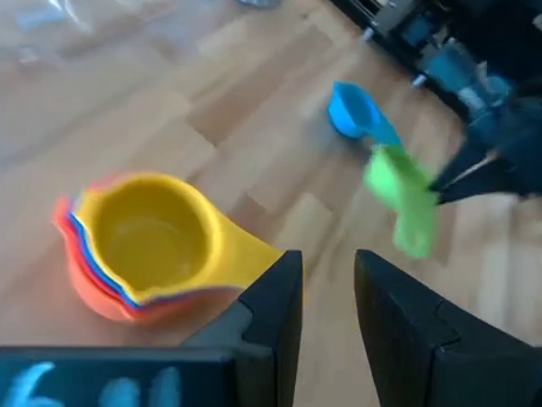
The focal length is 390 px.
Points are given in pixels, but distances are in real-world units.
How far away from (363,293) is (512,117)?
9.15 inches

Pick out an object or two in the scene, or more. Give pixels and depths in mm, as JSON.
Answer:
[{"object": "green cup", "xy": [402, 198], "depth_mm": 296}]

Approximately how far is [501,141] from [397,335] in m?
0.235

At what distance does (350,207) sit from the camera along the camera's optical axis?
39.1cm

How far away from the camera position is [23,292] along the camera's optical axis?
0.768ft

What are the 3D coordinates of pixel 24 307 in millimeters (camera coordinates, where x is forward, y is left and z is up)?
(231, 141, -60)

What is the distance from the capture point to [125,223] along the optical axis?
0.775ft

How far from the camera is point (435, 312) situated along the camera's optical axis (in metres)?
0.068

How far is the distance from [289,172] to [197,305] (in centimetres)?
15.9

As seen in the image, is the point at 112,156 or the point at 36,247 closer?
the point at 36,247

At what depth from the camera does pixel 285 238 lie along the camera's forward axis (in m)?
0.335

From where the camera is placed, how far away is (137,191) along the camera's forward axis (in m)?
0.232

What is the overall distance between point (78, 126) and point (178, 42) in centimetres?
14.6

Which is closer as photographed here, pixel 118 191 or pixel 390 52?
pixel 118 191

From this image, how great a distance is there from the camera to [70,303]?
241 mm

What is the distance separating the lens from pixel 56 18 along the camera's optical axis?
338mm

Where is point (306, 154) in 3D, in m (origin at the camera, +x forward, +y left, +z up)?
(0.398, -0.037, 0.050)

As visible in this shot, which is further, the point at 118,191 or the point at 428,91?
the point at 428,91
